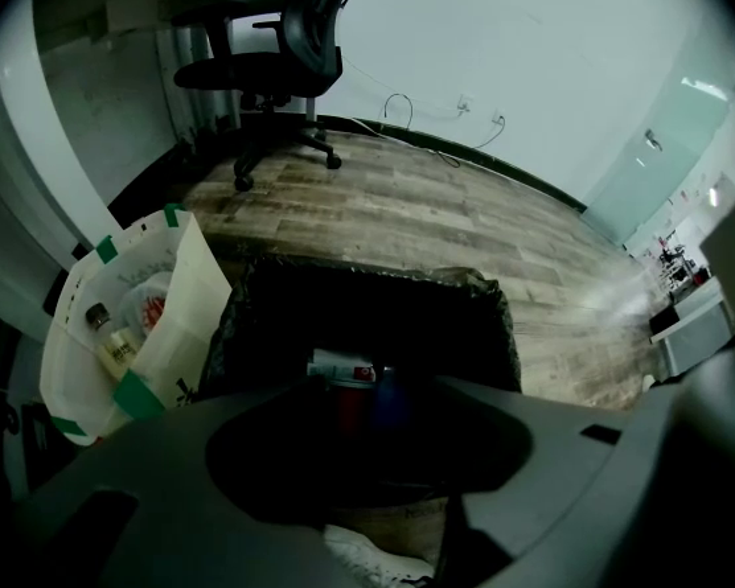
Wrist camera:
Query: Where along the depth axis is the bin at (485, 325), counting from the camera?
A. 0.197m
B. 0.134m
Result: A
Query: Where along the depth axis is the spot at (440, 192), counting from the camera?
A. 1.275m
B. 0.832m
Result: B
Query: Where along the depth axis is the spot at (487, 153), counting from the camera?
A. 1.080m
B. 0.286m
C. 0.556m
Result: A
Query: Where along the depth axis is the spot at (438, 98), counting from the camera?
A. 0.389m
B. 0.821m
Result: B
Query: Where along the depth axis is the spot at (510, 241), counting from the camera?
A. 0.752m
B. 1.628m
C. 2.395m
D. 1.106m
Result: A
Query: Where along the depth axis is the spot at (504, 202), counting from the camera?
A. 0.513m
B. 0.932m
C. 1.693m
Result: B
